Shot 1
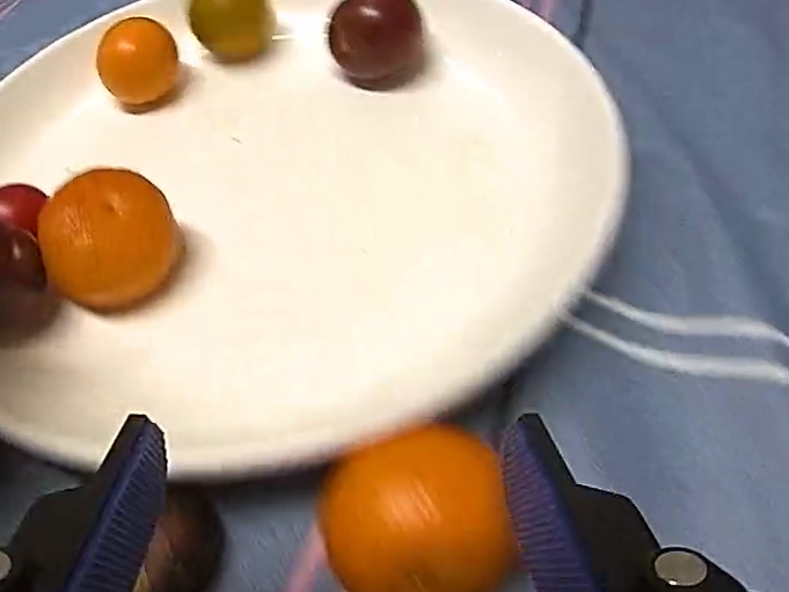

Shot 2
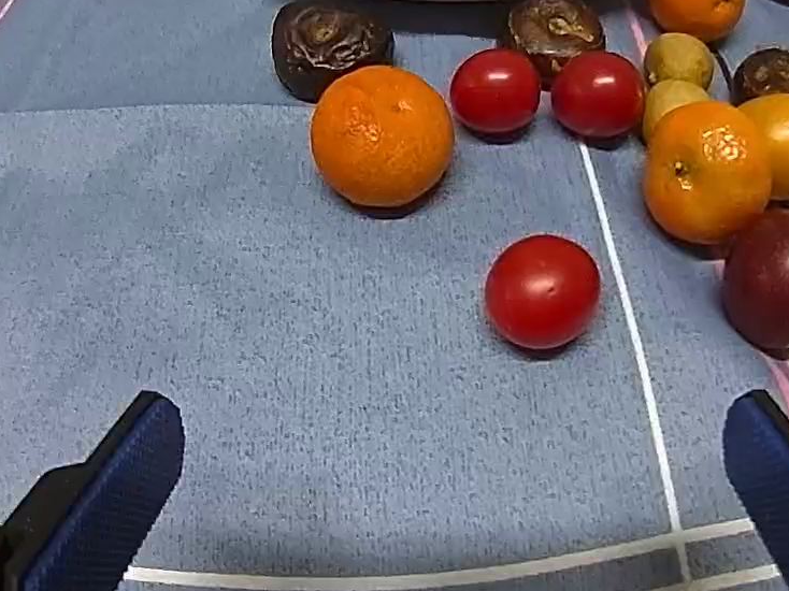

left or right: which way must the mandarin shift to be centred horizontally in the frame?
Left.

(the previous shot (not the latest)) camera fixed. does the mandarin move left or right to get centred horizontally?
Right.

